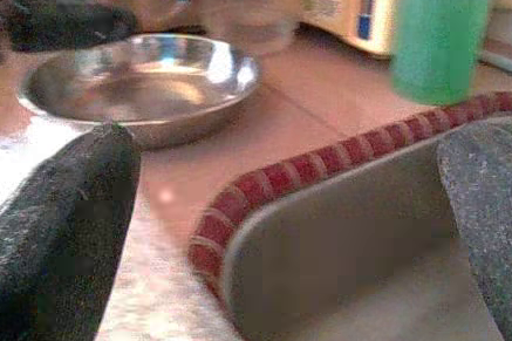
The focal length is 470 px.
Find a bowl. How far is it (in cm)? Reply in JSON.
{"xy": [140, 84], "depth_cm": 37.4}
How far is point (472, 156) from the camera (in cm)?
8.6
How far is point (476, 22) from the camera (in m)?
0.323
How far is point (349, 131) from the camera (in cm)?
31.9
